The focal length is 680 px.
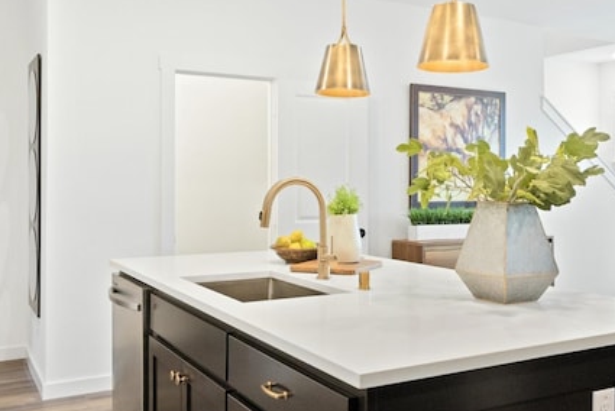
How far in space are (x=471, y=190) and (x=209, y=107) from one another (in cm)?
489

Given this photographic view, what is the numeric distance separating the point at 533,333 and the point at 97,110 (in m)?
3.49

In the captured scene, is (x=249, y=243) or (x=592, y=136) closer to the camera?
(x=592, y=136)

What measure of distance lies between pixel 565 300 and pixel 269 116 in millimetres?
3347

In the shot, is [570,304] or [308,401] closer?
[308,401]

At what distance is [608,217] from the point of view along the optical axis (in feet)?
20.9

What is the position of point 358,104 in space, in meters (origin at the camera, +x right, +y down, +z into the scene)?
(0.38, -0.76, 5.09)

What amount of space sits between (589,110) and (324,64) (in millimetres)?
6472

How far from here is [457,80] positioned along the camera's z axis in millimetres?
5598

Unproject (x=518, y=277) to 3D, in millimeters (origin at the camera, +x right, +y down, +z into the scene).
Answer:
(563, 191, 1787)

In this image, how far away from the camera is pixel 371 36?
17.0 ft

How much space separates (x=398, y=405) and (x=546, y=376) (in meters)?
0.38

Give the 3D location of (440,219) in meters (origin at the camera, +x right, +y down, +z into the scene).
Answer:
(1.04, 0.11, 5.26)

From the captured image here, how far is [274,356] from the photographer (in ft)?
5.32

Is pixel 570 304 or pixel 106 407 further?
pixel 106 407

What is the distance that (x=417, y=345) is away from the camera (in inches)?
55.2

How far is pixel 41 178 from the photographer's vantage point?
14.3ft

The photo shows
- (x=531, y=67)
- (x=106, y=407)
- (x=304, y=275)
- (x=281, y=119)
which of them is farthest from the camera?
(x=531, y=67)

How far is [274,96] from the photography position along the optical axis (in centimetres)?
485

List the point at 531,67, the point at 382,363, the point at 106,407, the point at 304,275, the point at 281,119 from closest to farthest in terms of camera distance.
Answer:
1. the point at 382,363
2. the point at 304,275
3. the point at 106,407
4. the point at 281,119
5. the point at 531,67

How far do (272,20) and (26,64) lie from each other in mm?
1851

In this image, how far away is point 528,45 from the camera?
5.93m

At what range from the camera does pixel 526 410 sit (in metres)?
1.44
